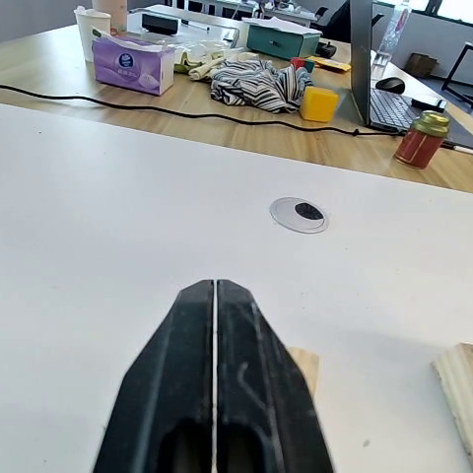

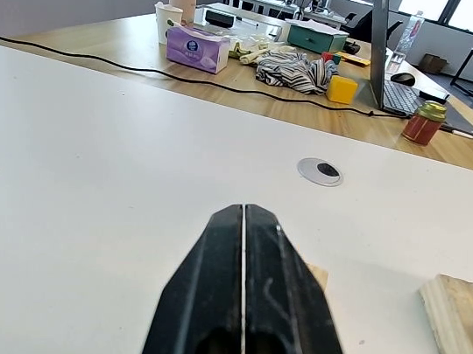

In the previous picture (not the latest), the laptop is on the right.
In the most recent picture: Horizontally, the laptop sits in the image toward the right.
